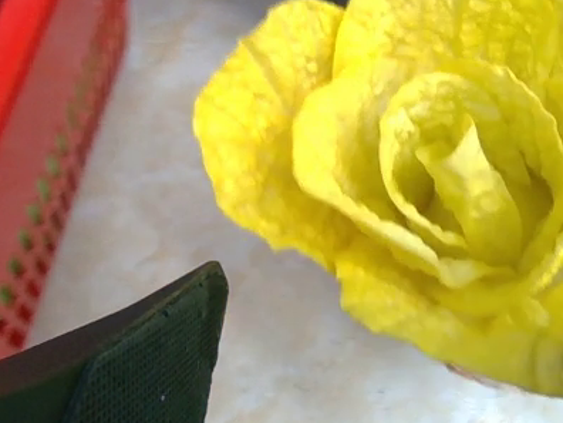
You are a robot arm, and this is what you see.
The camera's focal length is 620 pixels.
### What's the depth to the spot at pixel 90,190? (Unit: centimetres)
It's 47.1 centimetres away.

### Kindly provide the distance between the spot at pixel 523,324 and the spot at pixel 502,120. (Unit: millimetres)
Approximately 56 millimetres.

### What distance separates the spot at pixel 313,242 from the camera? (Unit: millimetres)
Around 179 millimetres.

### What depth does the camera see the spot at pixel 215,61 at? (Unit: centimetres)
Somewhere near 51.9 centimetres.

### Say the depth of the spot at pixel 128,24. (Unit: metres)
I'd say 0.483 metres.

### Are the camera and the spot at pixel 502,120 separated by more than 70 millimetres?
yes

